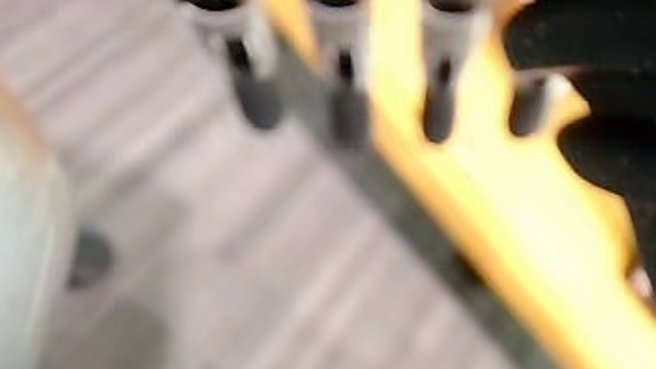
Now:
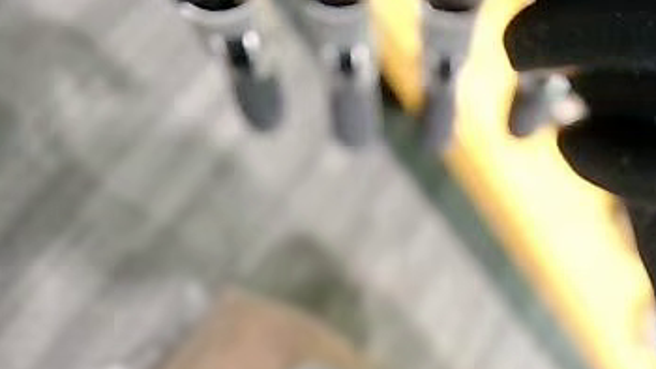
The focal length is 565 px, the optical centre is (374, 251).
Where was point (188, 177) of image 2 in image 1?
[301, 368]
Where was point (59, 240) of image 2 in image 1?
out of view
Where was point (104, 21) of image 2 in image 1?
[237, 244]
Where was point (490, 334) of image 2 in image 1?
out of view
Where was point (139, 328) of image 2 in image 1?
out of view
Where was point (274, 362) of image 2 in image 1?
out of view
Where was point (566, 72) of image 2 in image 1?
on the gripper
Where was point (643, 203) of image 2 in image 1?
on the gripper
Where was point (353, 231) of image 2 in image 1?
out of view
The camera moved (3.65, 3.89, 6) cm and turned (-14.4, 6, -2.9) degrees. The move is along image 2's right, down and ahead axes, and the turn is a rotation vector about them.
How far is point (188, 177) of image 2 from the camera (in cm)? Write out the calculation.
Same point in image 1: (301, 368)
Lens distortion: small
Corrected for the turn = (301, 368) rotated by (14.4, -6, 2.9) degrees = (239, 220)
Parallax in x = 239 − 188 = 51 px
Pixels from centre = 239 − 374 = -135 px
Depth = (focal length × move right − pixels from centre × move ahead) / parallax = (565 × 3.65 − (-135) × 6) / 51 = (2062.25 − (-810)) / 51 = 2872.25 / 51 = 56.3 cm
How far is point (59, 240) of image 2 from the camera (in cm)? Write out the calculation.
Same point in image 1: out of view, so can't triangulate
Estimated depth ≈ 49.2 cm
